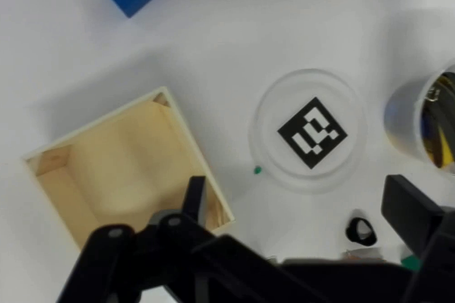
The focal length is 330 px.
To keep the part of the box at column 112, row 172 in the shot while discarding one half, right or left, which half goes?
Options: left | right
right
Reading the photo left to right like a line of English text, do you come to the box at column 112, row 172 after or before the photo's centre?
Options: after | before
before
